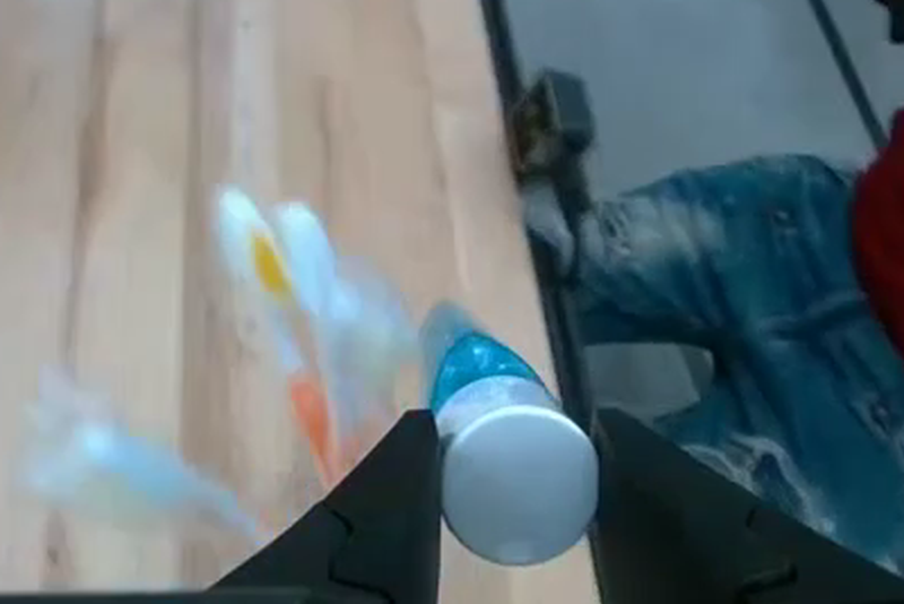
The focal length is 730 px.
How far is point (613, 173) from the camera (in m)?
1.654
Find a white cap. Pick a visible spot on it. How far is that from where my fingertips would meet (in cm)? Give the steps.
Where the fingertips would meet: pixel (510, 436), depth ≈ 11.0 cm
White cap: pixel (518, 467), depth ≈ 9.5 cm
Ahead = object depth − fingertip depth = 9.5 − 11.0 = -1.5 cm
Right of the fingertips ≈ 0.0 cm
Down from the fingertips ≈ 0.1 cm
Total distance = √(ahead² + right² + down²) = √((-1.5)² + 0.0² + 0.1²) = 1.5 cm
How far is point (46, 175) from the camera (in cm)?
33.5
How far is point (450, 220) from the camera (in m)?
0.402
